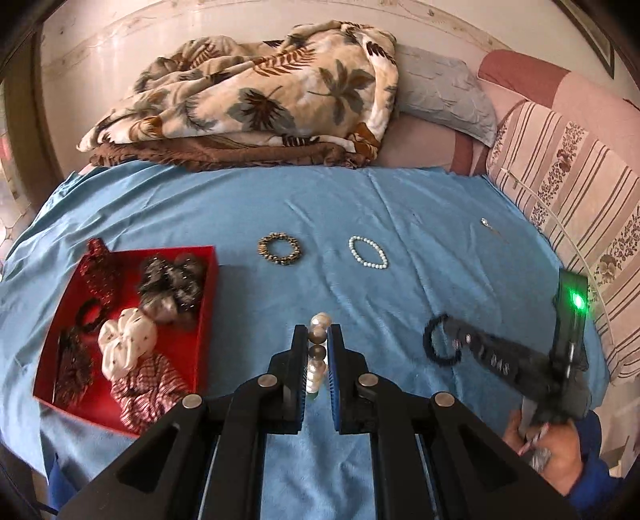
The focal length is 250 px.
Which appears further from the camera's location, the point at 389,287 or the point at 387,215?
the point at 387,215

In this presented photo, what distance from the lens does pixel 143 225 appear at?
35.4cm

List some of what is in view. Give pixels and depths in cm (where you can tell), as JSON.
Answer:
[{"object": "large-beaded cream pearl bracelet", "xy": [317, 352]}, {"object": "striped cushion", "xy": [572, 191]}, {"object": "blue cloth", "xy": [400, 207], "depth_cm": 45.5}, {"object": "pale stone", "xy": [484, 221], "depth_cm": 46.1}, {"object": "red open-topped box", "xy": [206, 304], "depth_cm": 24.4}]

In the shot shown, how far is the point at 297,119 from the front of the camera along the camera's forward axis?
17.83 inches

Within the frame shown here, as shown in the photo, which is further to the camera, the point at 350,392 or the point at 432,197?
the point at 432,197

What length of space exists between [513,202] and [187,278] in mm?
792

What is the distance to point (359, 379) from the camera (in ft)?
0.258

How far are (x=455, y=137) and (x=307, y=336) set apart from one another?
0.748 meters

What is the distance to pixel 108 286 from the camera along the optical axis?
0.224 m

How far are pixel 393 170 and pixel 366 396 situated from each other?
0.614 metres

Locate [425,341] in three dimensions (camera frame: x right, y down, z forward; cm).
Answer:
(13.0, 8.8, 26.7)

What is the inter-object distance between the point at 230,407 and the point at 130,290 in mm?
301

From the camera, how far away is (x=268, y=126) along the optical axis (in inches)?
17.73

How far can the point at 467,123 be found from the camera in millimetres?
508

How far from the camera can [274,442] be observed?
0.586 ft

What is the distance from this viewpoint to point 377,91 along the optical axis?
433 millimetres

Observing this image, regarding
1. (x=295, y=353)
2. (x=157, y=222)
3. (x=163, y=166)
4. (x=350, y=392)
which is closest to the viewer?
(x=350, y=392)

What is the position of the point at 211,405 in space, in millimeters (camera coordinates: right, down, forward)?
(-37, 47, 69)
